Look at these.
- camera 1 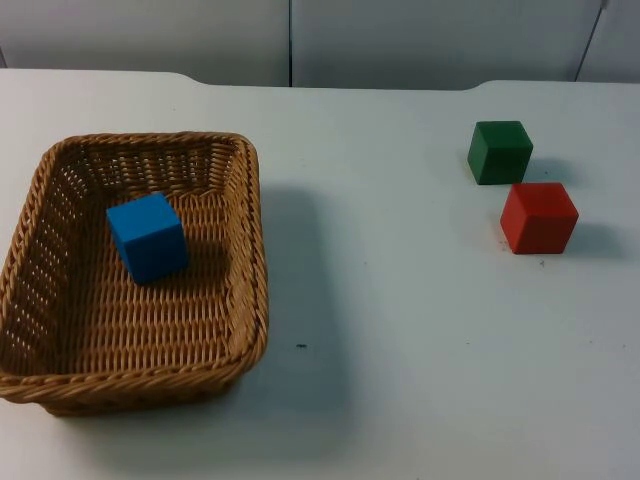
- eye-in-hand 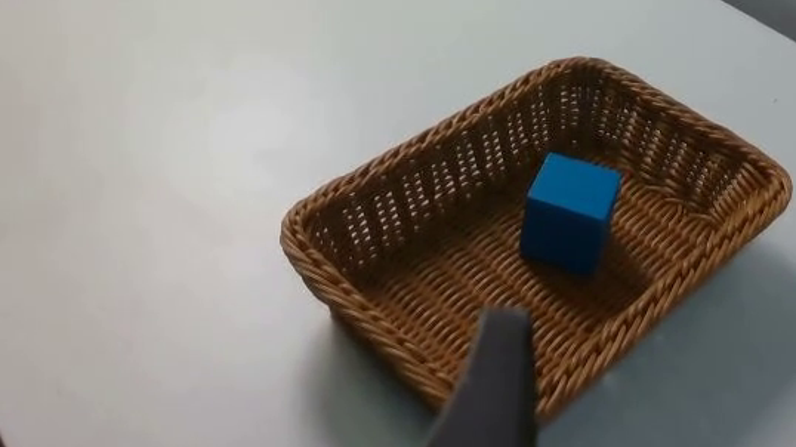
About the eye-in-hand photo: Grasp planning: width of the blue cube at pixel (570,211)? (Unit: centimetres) To grasp the blue cube at pixel (570,211), the gripper must open about 5.3 cm.
